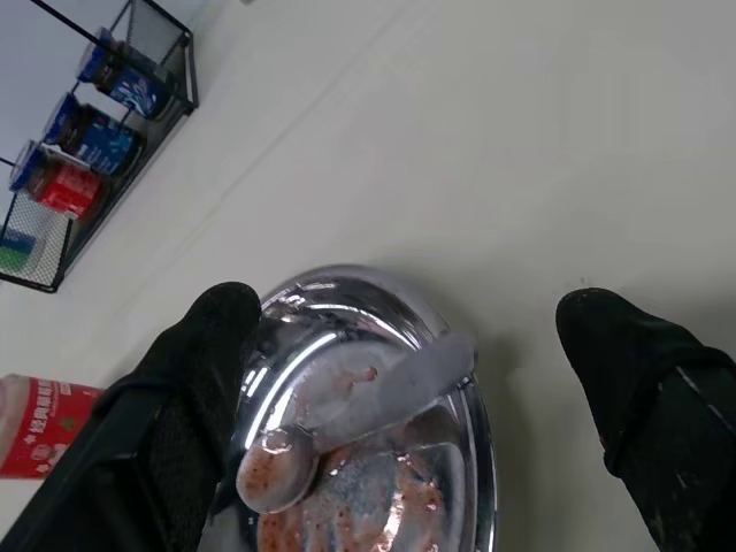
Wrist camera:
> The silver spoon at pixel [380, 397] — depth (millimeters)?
It's 138 mm away.
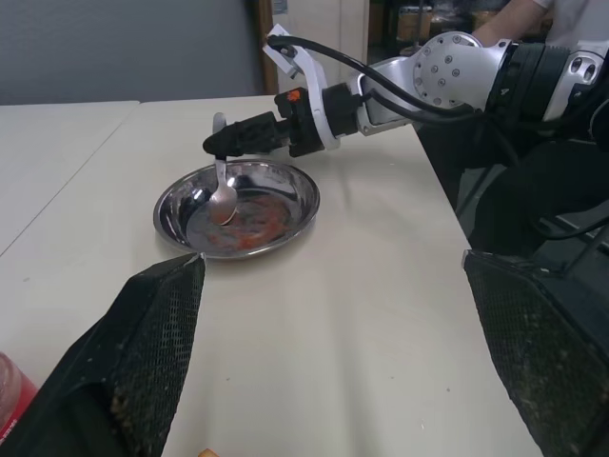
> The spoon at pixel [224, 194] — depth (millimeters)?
It's 346 mm away.
